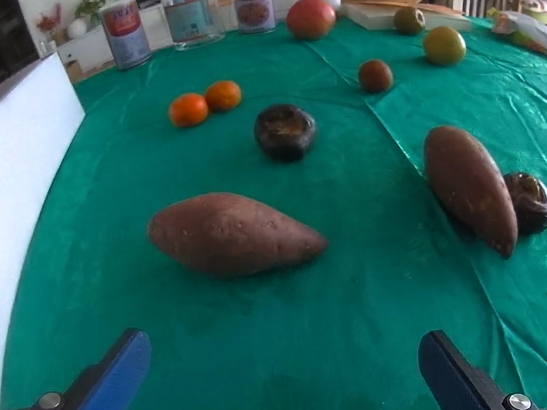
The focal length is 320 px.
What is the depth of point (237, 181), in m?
0.209
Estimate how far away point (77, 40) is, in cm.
196.0
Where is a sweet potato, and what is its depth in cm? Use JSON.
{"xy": [221, 234], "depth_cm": 13.7}
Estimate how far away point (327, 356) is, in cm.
13.0
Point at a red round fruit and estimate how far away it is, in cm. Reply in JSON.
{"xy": [311, 16], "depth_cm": 34.9}
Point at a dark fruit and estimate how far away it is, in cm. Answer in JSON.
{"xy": [285, 130], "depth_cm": 20.3}
